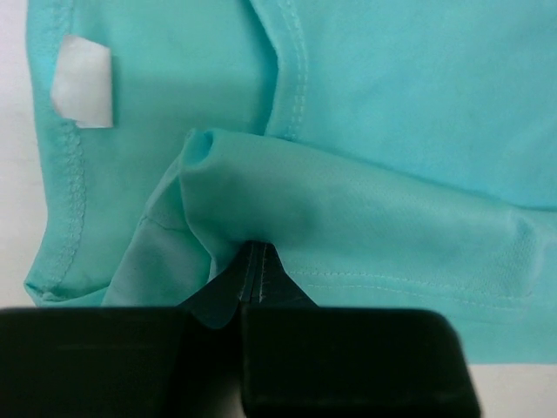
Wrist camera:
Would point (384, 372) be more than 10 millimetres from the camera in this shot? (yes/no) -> yes
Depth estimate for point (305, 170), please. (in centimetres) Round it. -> about 13 centimetres
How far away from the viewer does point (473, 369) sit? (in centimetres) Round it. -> about 21 centimetres
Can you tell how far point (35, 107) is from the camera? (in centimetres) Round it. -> about 11 centimetres
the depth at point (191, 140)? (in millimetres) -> about 125 millimetres
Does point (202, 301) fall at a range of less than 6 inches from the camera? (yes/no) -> yes
